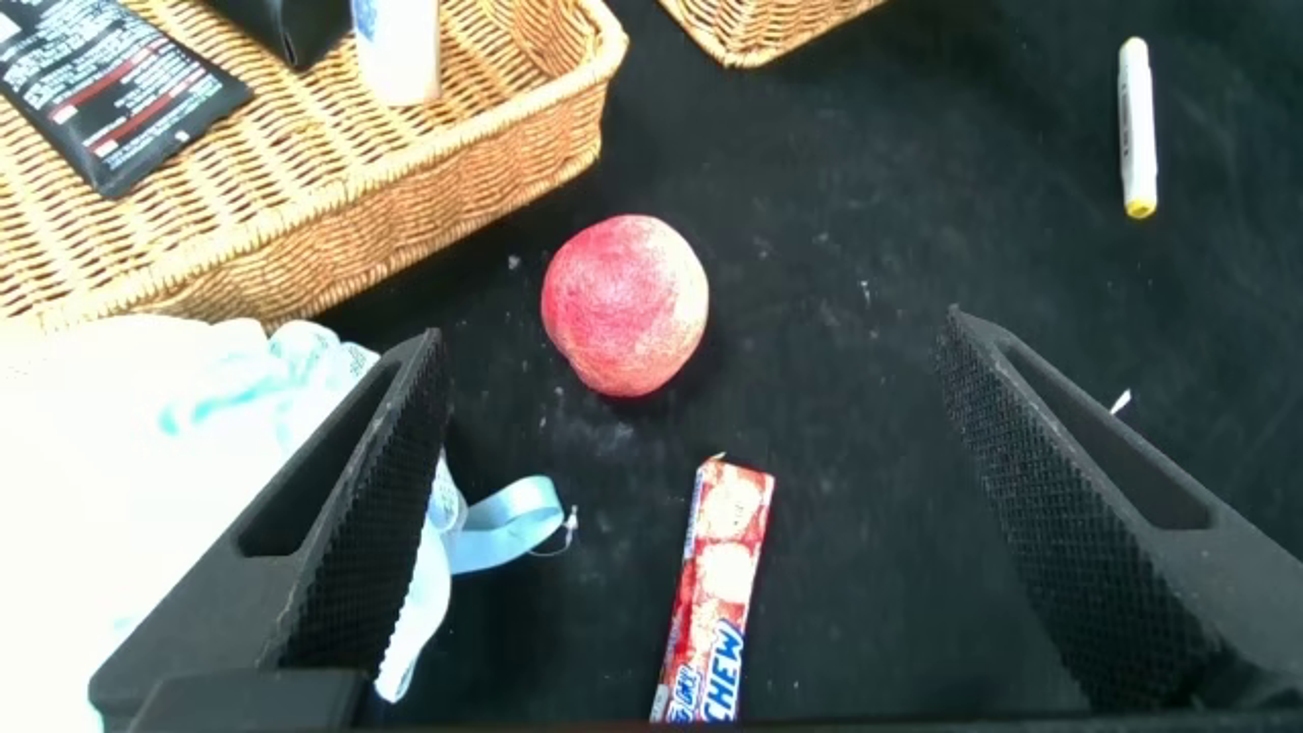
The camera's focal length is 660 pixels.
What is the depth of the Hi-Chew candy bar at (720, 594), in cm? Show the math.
Real size ≈ 2.8 cm
Edges: (679, 586), (751, 600)
Size in the image = sqrt((751 - 679)^2 + (600 - 586)^2) = 73 px
Depth = focal length * real size / size in the image = 660 * 2.8 / 73 = 25.3 cm
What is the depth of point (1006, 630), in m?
0.283
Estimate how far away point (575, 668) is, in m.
0.245
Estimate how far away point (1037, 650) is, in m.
0.282
